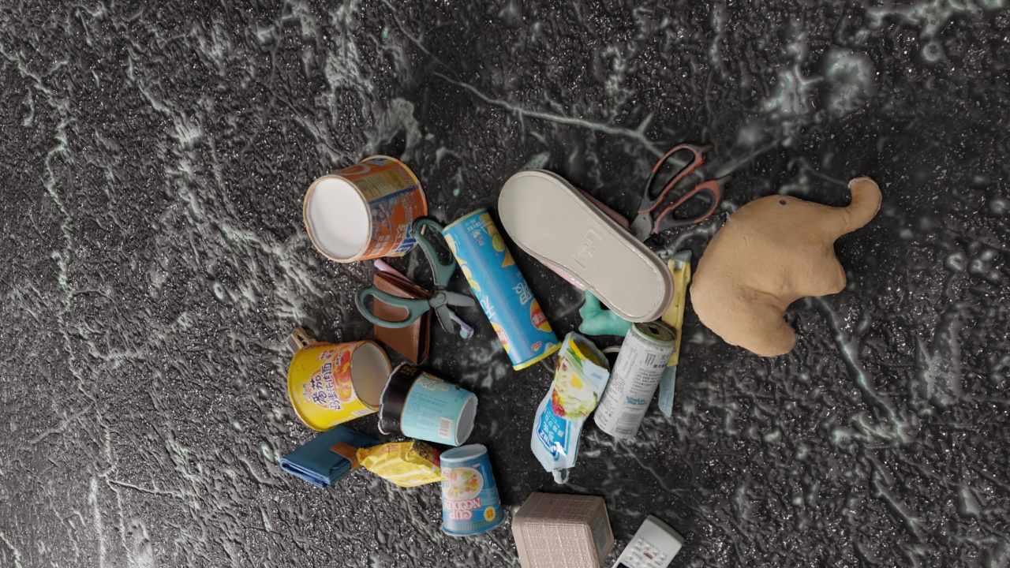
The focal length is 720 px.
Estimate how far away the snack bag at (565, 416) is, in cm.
95.6
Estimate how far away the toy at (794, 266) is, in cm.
77.7
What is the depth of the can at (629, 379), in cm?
88.9
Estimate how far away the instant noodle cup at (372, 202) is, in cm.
101.6
